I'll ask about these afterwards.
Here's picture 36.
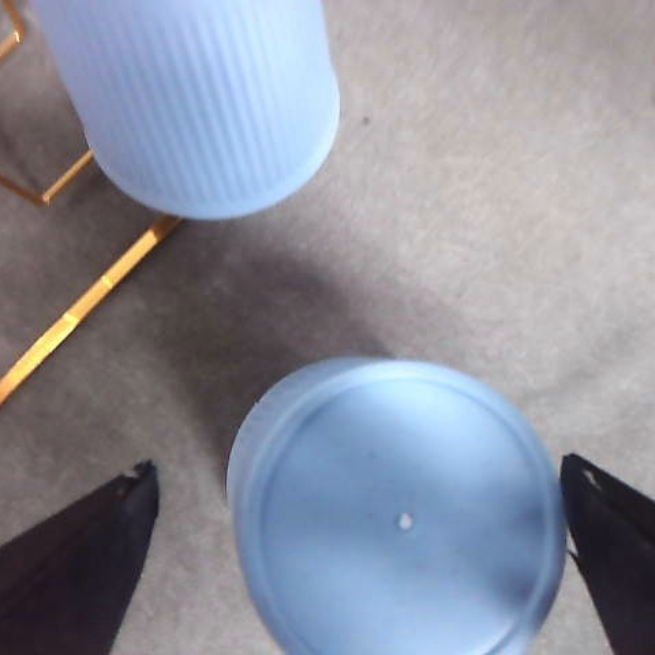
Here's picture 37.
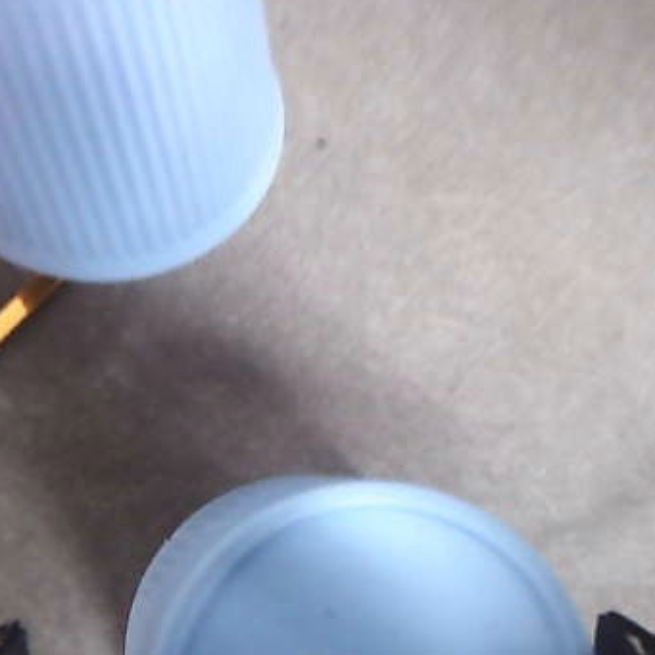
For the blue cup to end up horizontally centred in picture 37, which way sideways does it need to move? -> right
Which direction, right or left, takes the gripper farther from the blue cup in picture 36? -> right
